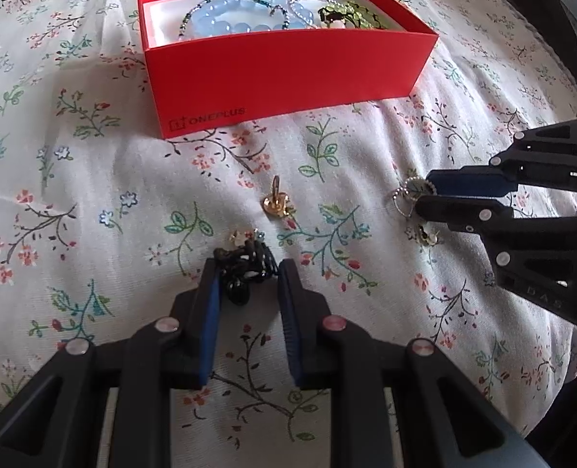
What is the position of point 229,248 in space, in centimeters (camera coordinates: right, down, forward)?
(-2.6, 0.7, 13.1)

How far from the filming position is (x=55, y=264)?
0.105 meters

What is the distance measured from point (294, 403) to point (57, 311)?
10.9 cm

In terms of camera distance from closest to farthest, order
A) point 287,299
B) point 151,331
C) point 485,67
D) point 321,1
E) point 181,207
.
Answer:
1. point 151,331
2. point 287,299
3. point 181,207
4. point 321,1
5. point 485,67

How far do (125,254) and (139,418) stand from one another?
88 mm

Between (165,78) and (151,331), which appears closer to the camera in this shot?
(151,331)

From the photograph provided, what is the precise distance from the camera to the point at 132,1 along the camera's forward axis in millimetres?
176

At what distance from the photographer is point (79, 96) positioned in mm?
134

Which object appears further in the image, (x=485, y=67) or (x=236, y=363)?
(x=485, y=67)

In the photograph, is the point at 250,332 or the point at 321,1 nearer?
the point at 250,332

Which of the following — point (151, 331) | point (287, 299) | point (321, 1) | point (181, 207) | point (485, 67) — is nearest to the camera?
point (151, 331)

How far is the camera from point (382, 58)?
14.8 cm

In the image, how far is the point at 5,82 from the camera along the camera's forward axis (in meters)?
0.124

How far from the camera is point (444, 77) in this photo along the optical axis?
0.691 ft

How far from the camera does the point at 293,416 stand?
0.107 metres

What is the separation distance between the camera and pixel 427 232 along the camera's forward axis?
6.14 inches

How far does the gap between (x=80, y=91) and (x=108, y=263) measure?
0.376 feet

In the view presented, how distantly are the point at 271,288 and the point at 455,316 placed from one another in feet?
0.327

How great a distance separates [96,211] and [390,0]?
239 mm

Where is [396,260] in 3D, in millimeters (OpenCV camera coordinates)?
(56, 15, 145)

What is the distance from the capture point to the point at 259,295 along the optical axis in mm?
123

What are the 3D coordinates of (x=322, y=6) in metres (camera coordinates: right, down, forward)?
(0.028, -0.151, 0.157)

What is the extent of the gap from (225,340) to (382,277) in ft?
0.255
